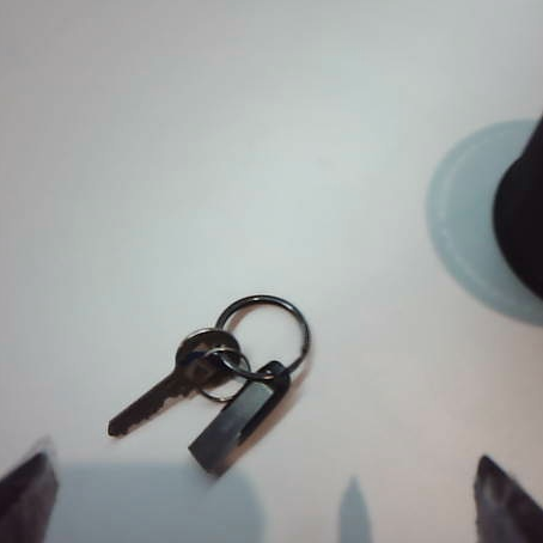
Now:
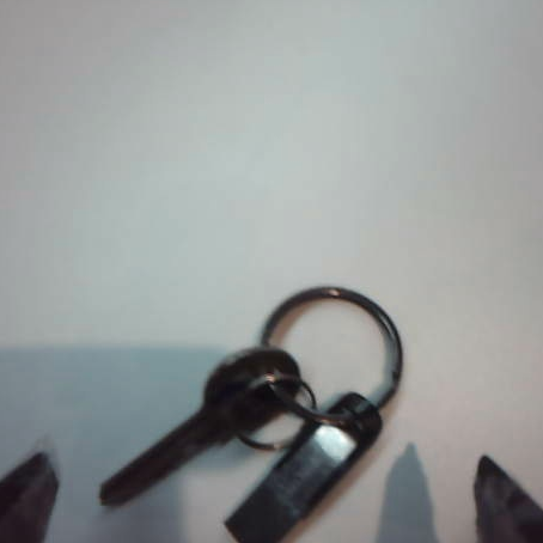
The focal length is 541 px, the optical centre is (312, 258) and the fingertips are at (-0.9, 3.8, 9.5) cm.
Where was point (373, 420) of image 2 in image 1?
[285, 377]
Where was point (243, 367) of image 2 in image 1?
[201, 341]
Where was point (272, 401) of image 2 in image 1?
[222, 367]
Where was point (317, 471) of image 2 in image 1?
[248, 410]
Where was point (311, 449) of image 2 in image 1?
[245, 397]
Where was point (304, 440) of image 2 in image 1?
[241, 392]
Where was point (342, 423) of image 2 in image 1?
[265, 379]
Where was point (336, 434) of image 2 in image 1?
[261, 387]
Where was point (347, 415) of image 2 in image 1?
[268, 374]
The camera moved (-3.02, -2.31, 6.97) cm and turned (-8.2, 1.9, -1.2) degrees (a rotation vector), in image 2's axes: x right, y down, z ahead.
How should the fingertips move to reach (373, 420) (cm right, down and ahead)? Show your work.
Match in image 1: (285, 377)
Lens distortion: small
Without the rotation = (285, 377) rotated by (8.2, -1.9, 1.2) degrees = (266, 297)
Shift in y = 297 - 420 = -123 px
Pixels from centre = 297 - 258 = 39 px
Depth = (focal length × move down - pixels from centre × move ahead) / shift = (541 × (-2.31) - 39 × 6.97) / (-123) = (-1249.71 - 271.83) / (-123) = -1521.54 / (-123) = 12.4 cm
Right of the camera = (x - centre x) × depth / focal length = (373 - 312) × 12.4 / 541 = 1.4 cm
Down from the camera = (y - centre y) × depth / focal length = (420 - 258) × 12.4 / 541 = 3.7 cm
Offset = (right, down, depth) - fingertips = (1.4, 3.7, 12.4) - (-0.9, 3.8, 9.5) = (2.3, -0.1, 2.9) cm
Between the fingers? no
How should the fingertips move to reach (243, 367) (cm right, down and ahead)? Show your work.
Match in image 1: (201, 341)
Lens distortion: small
Without the rotation = (201, 341) rotated by (8.2, -1.9, 1.2) degrees = (183, 261)
Shift in y = 261 - 367 = -106 px
Pixels from centre = 261 - 258 = 3 px
Depth = (focal length × move down - pixels from centre × move ahead) / shift = (541 × (-2.31) - 3 × 6.97) / (-106) = (-1249.71 - 20.91) / (-106) = -1270.62 / (-106) = 12.0 cm
Right of the camera = (x - centre x) × depth / focal length = (243 - 312) × 12.0 / 541 = -1.5 cm
Down from the camera = (y - centre y) × depth / focal length = (367 - 258) × 12.0 / 541 = 2.4 cm
Offset = (right, down, depth) - fingertips = (-1.5, 2.4, 12.0) - (-0.9, 3.8, 9.5) = (-0.6, -1.4, 2.5) cm
Between the fingers? no
